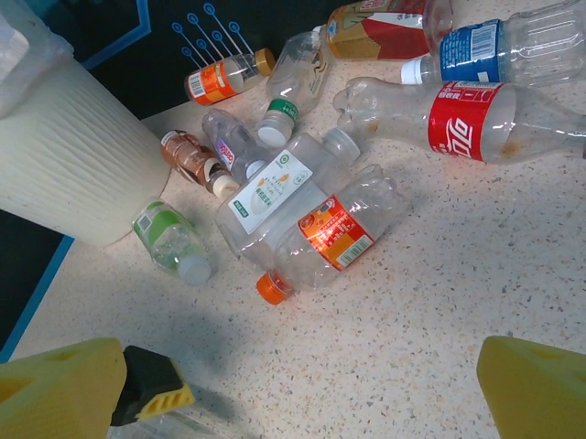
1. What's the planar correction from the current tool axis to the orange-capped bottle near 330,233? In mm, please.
You'd move 27 mm right and 68 mm down.
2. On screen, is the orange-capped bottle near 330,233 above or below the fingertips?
In the picture, the orange-capped bottle near 330,233 is above the fingertips.
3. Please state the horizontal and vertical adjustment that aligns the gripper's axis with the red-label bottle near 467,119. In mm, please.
It's 131 mm right and 22 mm up in the gripper's frame.
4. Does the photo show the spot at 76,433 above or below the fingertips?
The spot at 76,433 appears below the fingertips in the photo.
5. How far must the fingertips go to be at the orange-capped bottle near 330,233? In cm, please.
20.9 cm, roughly.
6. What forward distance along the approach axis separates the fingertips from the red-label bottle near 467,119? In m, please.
Approx. 0.215 m.
